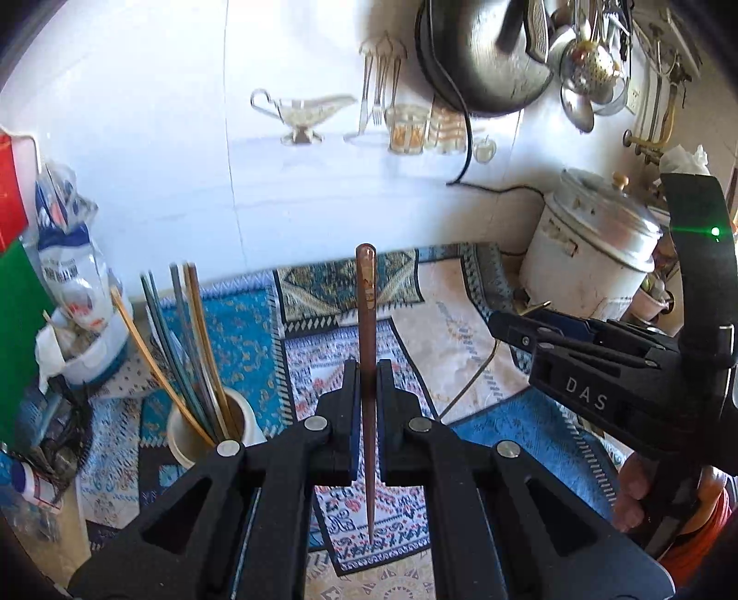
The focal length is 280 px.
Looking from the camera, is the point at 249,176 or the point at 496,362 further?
the point at 496,362

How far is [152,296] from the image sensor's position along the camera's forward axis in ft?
0.664

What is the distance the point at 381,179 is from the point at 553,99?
0.363 m

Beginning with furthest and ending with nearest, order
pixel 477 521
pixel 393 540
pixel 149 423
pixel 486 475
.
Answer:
pixel 149 423 > pixel 393 540 > pixel 486 475 > pixel 477 521

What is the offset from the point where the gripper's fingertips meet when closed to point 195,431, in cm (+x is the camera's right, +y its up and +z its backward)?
(-17.2, -9.7, -8.9)

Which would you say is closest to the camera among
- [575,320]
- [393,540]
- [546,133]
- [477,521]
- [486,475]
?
[477,521]

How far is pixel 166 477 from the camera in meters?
0.221

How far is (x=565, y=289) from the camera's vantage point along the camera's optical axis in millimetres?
394

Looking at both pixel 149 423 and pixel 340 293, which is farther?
pixel 340 293

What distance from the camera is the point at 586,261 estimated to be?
1.128 ft

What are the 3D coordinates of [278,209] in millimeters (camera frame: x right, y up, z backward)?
(-128, 123, -372)

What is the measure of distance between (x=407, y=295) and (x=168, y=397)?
42.2 centimetres

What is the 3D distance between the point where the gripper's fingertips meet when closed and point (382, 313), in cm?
32.3

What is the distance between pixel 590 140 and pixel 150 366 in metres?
0.817

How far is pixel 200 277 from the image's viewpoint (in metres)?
0.399

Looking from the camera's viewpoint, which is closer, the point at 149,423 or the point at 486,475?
the point at 486,475

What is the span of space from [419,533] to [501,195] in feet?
1.735

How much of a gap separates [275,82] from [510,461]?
1.266 feet

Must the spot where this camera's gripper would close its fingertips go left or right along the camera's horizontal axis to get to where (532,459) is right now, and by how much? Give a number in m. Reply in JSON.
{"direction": "right", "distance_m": 0.045}

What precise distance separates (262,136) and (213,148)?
0.066m

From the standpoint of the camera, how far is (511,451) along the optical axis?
0.064 metres

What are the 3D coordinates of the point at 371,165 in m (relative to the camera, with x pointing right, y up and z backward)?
(0.002, 0.184, -0.366)

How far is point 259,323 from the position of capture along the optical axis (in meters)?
0.420

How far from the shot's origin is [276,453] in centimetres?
6.5

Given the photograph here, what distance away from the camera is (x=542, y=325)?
13.9cm

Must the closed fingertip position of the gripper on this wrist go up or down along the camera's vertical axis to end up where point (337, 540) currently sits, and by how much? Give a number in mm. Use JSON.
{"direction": "down", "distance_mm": 214}

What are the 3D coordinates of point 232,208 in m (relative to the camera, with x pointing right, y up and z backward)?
(-0.190, 0.123, -0.348)
